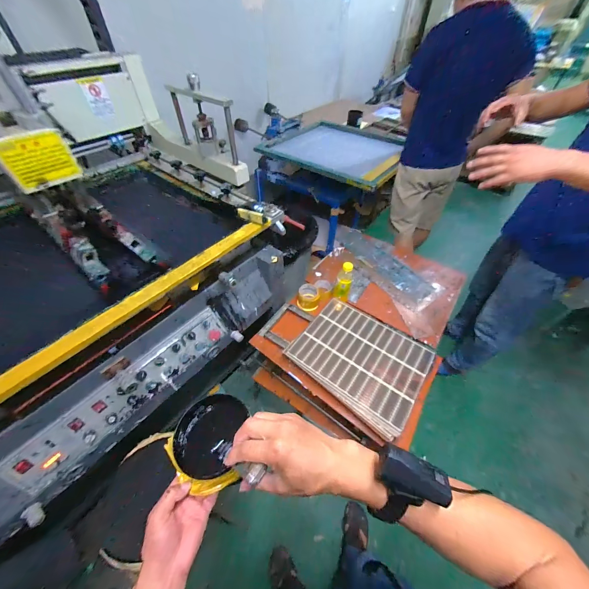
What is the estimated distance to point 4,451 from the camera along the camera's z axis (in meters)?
0.564

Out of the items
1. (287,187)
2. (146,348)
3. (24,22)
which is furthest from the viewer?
(287,187)

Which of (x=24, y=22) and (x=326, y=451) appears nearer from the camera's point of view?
(x=326, y=451)

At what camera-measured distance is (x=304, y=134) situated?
6.781ft

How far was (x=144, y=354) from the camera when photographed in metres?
0.747

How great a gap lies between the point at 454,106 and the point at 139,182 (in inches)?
62.86

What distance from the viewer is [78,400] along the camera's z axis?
64.8cm

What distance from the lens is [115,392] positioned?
70.6cm

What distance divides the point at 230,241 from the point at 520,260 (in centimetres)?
117.4

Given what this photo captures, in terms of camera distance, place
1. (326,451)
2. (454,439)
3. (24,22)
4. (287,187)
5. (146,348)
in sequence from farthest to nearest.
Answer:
(287,187), (454,439), (24,22), (146,348), (326,451)

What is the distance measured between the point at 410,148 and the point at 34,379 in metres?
1.788

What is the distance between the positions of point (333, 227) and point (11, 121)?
165.5 centimetres

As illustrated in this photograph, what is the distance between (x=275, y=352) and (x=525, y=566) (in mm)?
850

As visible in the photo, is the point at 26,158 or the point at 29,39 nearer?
the point at 26,158

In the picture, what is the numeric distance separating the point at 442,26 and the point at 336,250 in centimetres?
106.1

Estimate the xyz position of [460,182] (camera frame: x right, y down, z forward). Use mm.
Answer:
(1180, -793, 1812)

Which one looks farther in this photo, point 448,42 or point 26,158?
point 448,42

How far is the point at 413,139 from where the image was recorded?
1.406 m

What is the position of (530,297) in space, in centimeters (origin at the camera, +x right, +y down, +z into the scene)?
(99.1, 1.1, 107.2)

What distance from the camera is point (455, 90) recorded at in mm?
1223

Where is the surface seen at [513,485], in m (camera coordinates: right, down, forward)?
(1.181, 1.026, 1.375)

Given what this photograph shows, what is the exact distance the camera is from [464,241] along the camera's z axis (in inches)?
75.96

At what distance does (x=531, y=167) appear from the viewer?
59.8 centimetres
